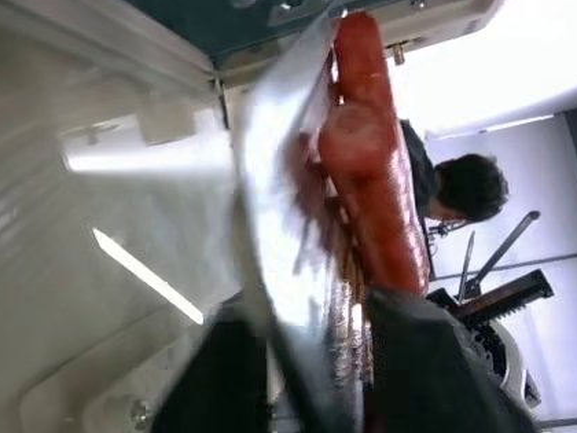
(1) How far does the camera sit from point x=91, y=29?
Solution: Approximately 21 cm.
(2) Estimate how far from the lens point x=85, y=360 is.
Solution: Approximately 16 cm.
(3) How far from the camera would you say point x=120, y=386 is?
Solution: Approximately 18 cm.
